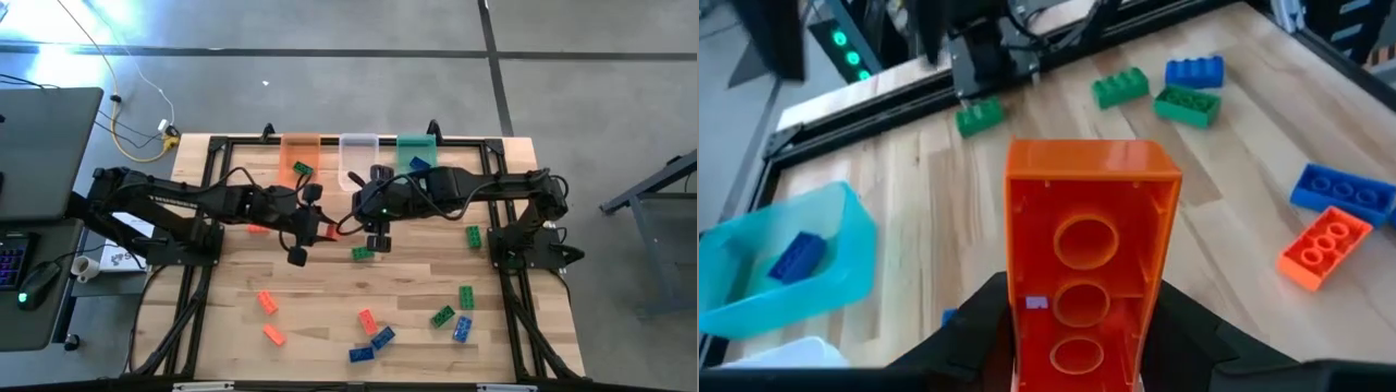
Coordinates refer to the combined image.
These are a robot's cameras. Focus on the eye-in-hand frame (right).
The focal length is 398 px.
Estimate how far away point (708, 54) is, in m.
3.57
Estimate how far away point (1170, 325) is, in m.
0.08
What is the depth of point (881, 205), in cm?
48.8
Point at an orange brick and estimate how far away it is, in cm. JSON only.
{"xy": [1091, 275], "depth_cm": 8.6}
